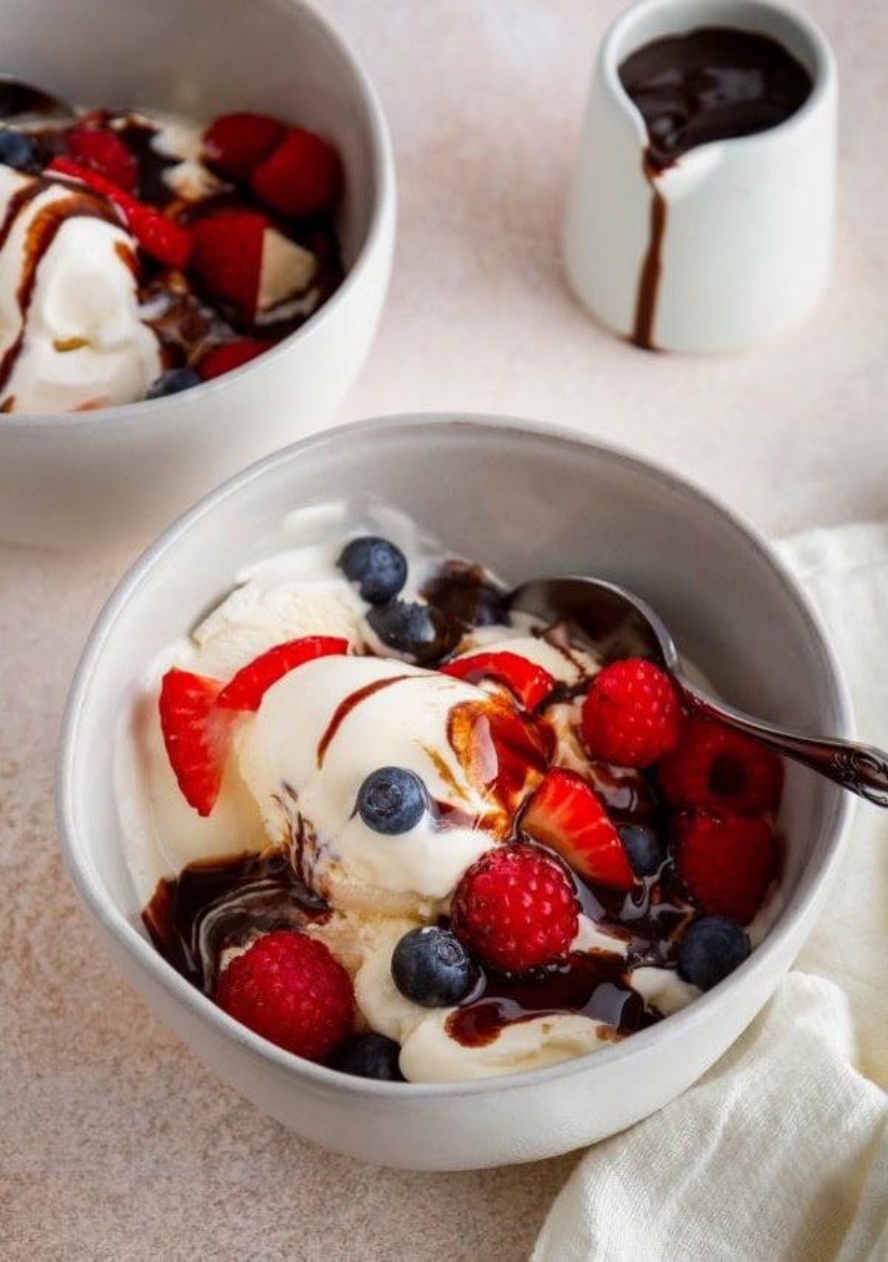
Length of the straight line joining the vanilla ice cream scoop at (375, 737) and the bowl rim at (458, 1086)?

70 millimeters

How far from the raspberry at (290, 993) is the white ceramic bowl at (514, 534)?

Looks like 116 millimeters.

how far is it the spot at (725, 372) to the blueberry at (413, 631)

~128 millimeters

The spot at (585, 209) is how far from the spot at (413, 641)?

It's about 132 millimeters.

